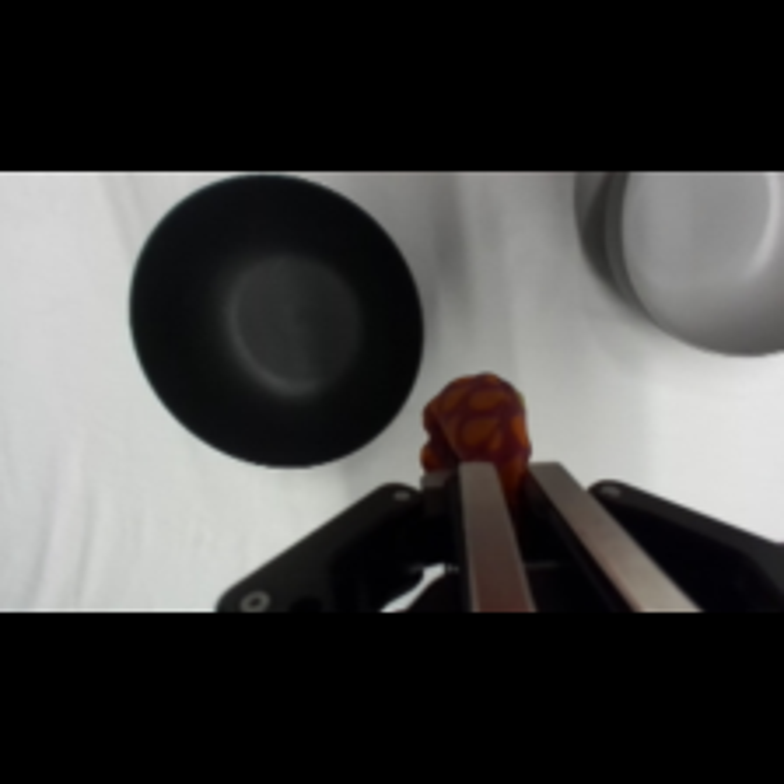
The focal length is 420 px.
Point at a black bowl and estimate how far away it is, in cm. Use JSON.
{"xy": [274, 320], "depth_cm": 31.1}
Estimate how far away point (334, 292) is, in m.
0.309
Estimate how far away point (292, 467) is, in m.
0.281
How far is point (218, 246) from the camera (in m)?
0.279
